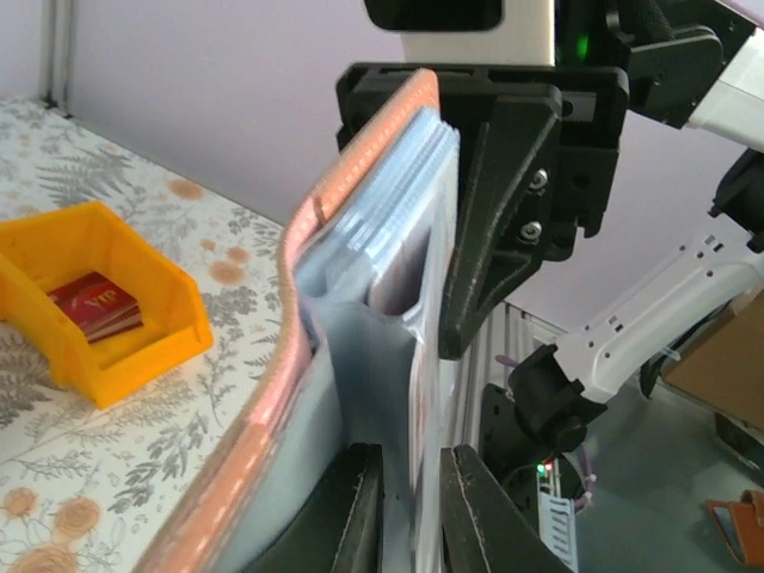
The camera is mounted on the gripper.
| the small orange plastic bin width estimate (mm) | 128 |
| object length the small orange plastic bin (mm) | 184 |
